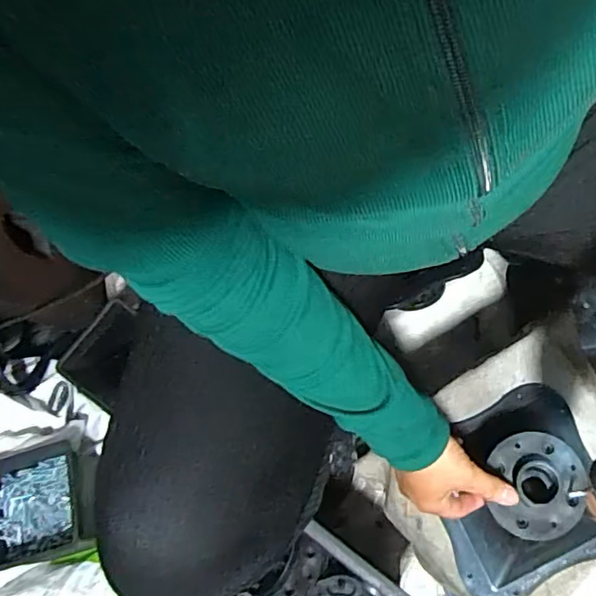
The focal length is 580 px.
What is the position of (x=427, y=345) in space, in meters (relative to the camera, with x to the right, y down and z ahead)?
(0.201, 0.074, 0.866)

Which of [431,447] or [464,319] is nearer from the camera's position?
[431,447]

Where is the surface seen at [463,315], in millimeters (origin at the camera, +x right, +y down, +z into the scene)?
(261, 30, 877)

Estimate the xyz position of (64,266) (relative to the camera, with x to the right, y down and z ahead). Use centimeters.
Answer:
(-32.3, -4.1, 89.0)

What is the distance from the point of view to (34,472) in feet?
2.517

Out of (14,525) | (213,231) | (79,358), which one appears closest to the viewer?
(213,231)

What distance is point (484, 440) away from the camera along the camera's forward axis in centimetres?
58.5

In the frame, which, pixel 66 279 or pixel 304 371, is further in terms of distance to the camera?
pixel 66 279

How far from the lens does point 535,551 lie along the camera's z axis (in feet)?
1.777

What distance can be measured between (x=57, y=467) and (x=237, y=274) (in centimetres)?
51.0

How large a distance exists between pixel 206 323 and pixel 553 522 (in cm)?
36.2

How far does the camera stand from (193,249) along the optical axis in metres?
0.367

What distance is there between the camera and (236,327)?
397 mm

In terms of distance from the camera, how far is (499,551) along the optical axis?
1.791 feet

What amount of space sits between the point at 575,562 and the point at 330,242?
419mm

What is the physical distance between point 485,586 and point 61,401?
591mm

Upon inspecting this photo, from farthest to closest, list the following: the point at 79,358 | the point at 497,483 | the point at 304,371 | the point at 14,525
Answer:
the point at 79,358 > the point at 14,525 > the point at 497,483 > the point at 304,371

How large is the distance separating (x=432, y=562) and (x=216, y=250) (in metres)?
0.418

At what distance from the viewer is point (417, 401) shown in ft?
1.494

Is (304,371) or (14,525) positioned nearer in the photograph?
(304,371)

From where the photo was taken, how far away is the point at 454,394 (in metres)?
0.608

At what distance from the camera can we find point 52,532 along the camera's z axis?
741 millimetres

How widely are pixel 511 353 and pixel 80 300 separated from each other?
24.24 inches
